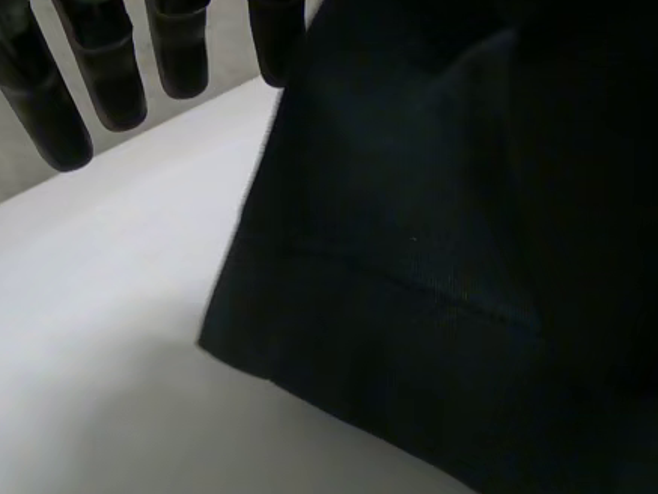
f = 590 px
How far back from the lens is point (2,342)? Answer: about 9.9 inches
How far back from the lens is point (229,189)? Answer: about 14.0 inches
How far back from the lens is point (152,152)? Answer: about 20.4 inches
How far back from the lens is point (228,475)? Answer: about 6.0 inches
How far back from the lens is point (149,377)? Answer: about 7.8 inches
How far back from the lens is point (106,405)? Answer: about 7.5 inches
